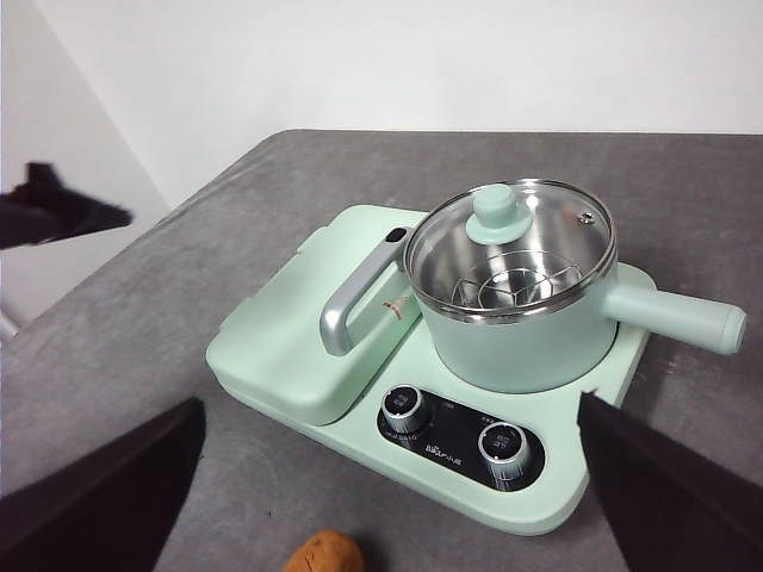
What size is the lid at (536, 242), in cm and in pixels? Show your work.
Real size ~ 15.1 cm
Edge pixels: (409, 276), (612, 223)
Size in pixels = sqrt((612 - 409)**2 + (276 - 223)**2) = 210 px
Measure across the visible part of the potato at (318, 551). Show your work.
Real size ~ 4.5 cm
Edge pixels: (296, 551), (360, 551)
Size in pixels = 360 - 296 = 64 px
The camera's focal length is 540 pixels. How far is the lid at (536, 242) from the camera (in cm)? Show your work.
Distance = focal length * real size / size in pixels = 540 * 15.1 / 210 = 38.8 cm
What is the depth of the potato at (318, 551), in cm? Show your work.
Distance = focal length * real size / size in pixels = 540 * 4.5 / 64 = 38.0 cm
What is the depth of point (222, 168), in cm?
132.9
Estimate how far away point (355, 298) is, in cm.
44.4
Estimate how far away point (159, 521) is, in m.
0.10
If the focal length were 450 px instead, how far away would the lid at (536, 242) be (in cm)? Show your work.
Distance = focal length * real size / size in pixels = 450 * 15.1 / 210 = 32.4 cm
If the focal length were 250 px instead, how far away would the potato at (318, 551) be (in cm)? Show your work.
Distance = focal length * real size / size in pixels = 250 * 4.5 / 64 = 17.6 cm
